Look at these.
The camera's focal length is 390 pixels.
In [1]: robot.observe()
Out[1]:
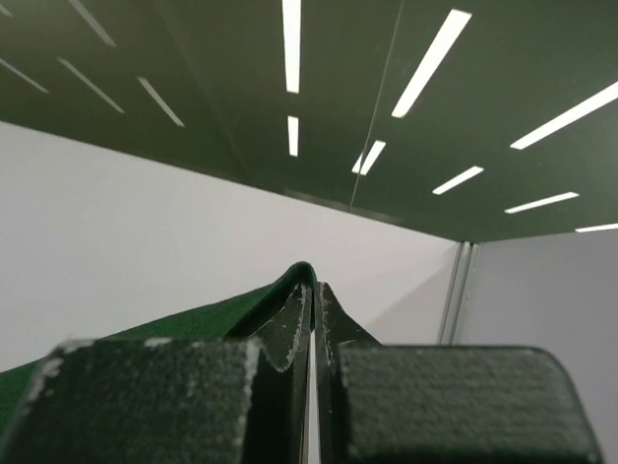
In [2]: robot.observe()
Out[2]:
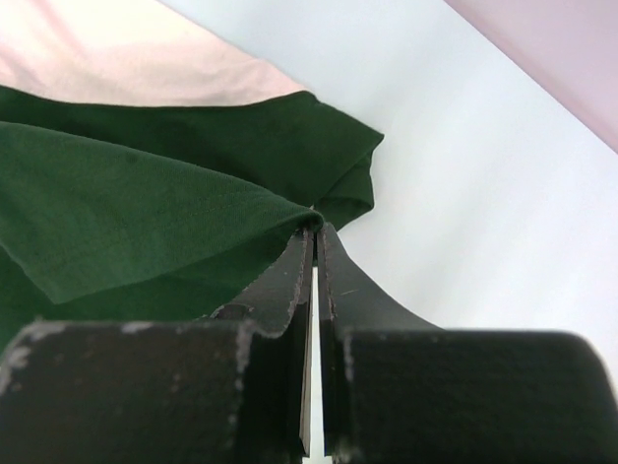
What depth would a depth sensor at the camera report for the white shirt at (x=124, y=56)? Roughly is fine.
Around 30 cm
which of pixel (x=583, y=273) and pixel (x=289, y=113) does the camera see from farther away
Pixel (x=583, y=273)
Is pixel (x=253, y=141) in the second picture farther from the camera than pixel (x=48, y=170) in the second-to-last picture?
No
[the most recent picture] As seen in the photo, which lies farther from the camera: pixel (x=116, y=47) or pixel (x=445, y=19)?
Pixel (x=445, y=19)
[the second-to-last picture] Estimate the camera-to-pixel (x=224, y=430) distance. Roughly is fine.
Around 3 cm
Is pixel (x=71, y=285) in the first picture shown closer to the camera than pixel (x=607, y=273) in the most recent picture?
No
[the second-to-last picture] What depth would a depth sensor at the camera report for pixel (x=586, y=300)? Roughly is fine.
Around 57 cm
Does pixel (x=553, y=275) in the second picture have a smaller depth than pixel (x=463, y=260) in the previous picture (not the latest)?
Yes
